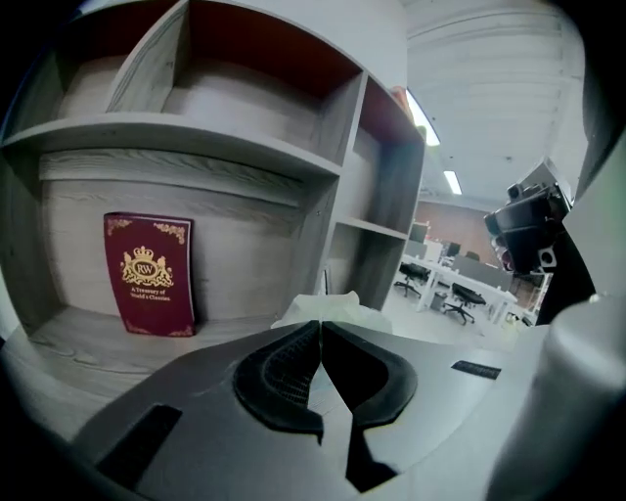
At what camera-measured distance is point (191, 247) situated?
0.728 ft

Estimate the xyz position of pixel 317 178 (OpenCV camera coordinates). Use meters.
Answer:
(0.001, -0.120, 0.234)

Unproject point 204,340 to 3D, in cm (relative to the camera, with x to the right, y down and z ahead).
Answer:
(-21.8, 17.5, 22.1)

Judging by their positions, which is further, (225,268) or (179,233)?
(225,268)

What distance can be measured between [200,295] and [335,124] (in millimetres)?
413

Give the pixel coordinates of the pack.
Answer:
(331,308)

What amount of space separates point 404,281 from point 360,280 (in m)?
2.818

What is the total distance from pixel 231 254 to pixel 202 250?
0.054 metres

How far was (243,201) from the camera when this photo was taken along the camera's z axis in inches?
9.85

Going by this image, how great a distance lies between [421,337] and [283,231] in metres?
2.068

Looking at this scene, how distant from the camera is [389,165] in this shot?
0.387 m

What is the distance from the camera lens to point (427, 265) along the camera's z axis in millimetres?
1827

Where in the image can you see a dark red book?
[148, 276]

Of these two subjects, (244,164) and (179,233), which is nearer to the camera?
(179,233)

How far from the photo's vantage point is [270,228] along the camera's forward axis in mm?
293

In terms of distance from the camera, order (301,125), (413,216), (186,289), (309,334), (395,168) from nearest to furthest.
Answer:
(309,334), (186,289), (301,125), (413,216), (395,168)

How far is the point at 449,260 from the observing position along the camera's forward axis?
321.7 centimetres

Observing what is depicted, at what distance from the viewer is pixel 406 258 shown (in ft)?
7.014

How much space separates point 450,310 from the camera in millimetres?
2007
